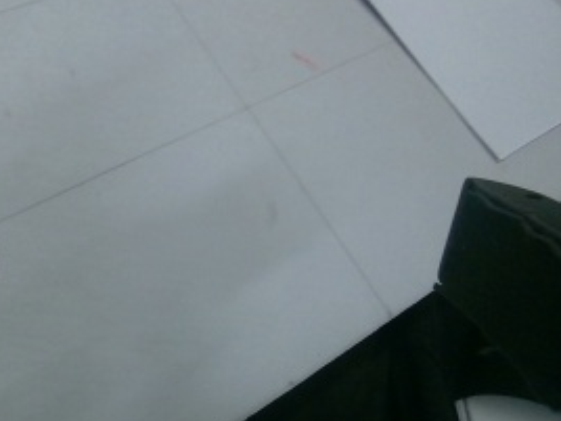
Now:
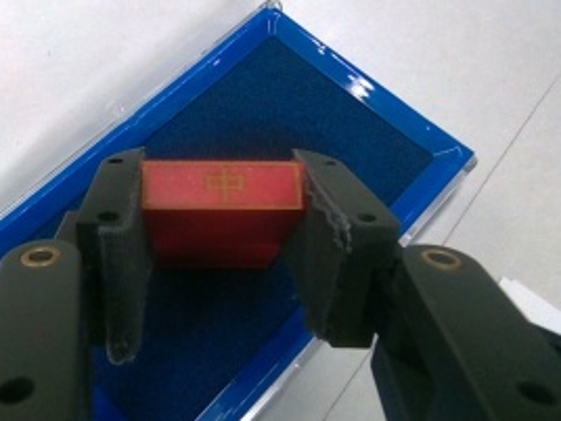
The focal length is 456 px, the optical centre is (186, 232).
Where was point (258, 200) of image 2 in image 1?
out of view
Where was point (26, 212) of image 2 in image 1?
out of view
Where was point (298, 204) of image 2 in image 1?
moved
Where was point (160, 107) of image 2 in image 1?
out of view
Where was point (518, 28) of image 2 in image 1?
out of view
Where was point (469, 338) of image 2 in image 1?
on the gripper
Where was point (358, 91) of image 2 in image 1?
out of view
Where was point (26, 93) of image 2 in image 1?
out of view
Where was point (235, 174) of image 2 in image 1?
out of view
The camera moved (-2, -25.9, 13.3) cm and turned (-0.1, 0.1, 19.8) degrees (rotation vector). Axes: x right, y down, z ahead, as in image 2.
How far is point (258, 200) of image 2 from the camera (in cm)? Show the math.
Match in image 1: out of view, so can't triangulate
Depth ~ 8.2 cm
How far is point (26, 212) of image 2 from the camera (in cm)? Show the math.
Match in image 1: out of view, so can't triangulate
Depth ~ 12.7 cm
